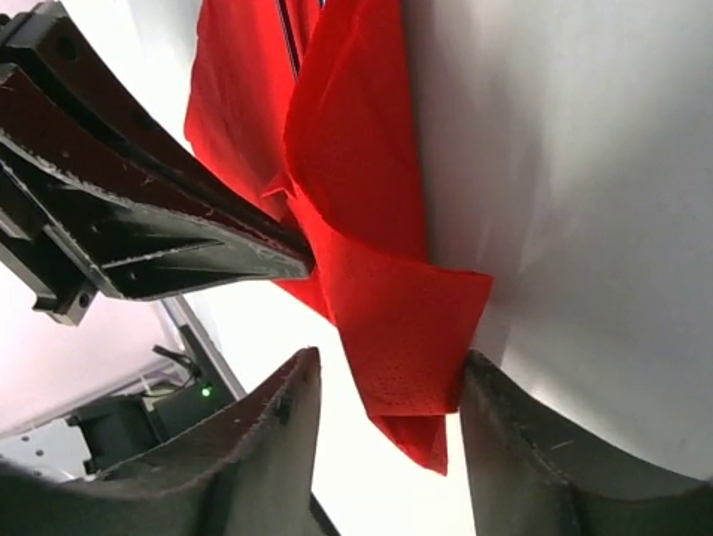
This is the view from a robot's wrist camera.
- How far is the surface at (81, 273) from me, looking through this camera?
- 10 inches
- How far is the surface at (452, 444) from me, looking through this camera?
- 8 inches
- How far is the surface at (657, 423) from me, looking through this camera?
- 4 inches
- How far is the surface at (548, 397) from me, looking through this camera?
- 6 inches
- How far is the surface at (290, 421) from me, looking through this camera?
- 4 inches
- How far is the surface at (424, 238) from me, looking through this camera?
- 6 inches
